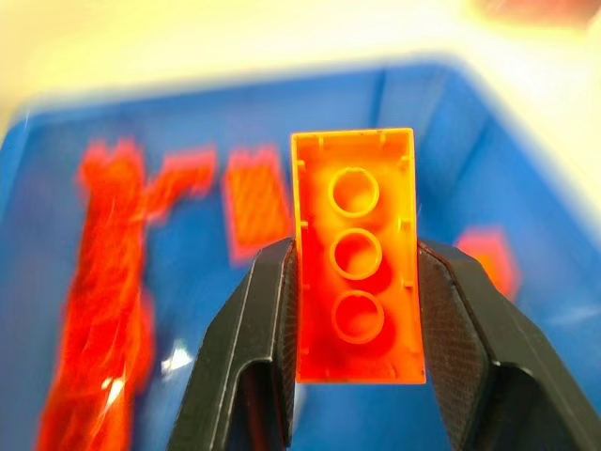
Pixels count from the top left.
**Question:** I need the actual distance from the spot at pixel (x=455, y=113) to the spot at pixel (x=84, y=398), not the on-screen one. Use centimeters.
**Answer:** around 21.5 centimetres

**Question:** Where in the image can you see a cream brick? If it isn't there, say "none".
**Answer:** none

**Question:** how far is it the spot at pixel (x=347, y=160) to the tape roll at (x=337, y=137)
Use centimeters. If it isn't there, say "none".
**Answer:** none

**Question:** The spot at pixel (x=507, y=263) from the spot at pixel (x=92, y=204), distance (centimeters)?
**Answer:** around 21.0 centimetres

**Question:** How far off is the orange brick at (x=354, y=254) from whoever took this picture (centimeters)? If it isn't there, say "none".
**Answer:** around 9.6 centimetres

